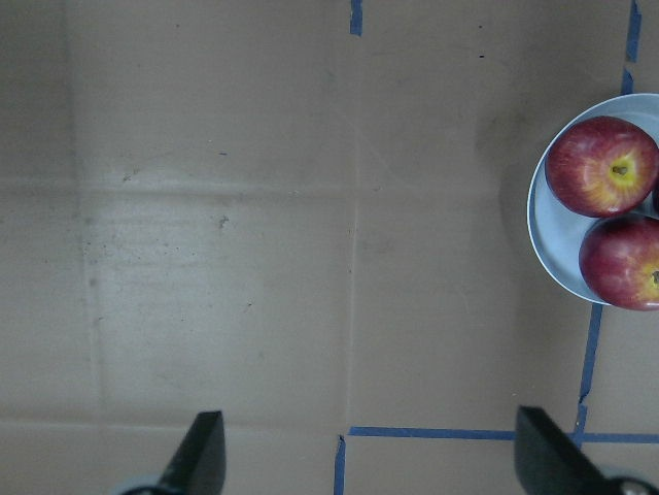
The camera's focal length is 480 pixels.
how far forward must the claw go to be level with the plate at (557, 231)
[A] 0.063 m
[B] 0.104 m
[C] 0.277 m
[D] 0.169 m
C
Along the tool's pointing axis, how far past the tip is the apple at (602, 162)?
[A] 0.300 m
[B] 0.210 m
B
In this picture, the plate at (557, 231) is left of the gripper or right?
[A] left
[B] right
B
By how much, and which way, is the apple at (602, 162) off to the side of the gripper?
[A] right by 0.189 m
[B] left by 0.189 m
A
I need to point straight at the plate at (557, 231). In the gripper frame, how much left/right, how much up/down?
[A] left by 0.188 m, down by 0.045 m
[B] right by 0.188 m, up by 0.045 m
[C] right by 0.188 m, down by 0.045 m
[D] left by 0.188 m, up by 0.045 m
B
